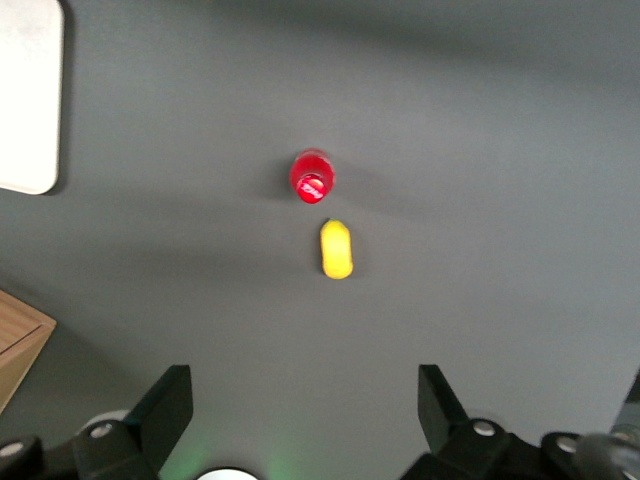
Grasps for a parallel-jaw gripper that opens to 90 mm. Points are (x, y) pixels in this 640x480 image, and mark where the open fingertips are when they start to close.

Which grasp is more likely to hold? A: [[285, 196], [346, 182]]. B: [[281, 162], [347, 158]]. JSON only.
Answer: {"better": "A", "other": "slips"}

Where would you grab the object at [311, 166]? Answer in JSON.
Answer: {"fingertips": [[285, 180], [342, 176]]}

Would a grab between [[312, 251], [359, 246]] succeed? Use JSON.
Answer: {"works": true}

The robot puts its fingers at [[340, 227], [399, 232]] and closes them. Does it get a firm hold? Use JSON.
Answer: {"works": false, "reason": "finger_hits_object"}

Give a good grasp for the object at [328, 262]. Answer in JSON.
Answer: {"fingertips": [[315, 249], [356, 246]]}

